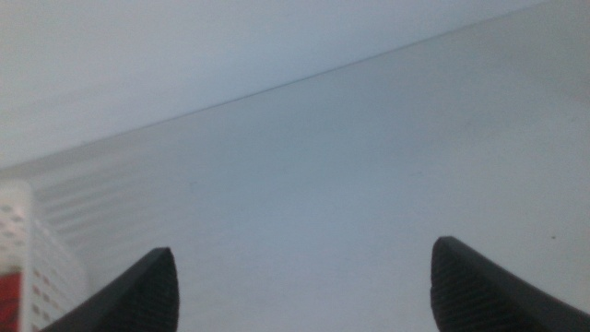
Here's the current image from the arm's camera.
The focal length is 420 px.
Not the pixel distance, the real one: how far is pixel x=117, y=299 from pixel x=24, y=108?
About 49.5 cm
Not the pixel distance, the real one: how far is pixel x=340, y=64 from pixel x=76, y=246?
About 42.5 cm
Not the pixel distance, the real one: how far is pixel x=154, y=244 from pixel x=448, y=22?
About 51.9 cm
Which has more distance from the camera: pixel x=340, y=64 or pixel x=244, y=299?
Pixel x=340, y=64
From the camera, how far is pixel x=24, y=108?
About 48.7 cm
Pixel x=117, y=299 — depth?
About 8.7 cm
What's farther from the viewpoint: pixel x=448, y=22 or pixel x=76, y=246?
Pixel x=448, y=22
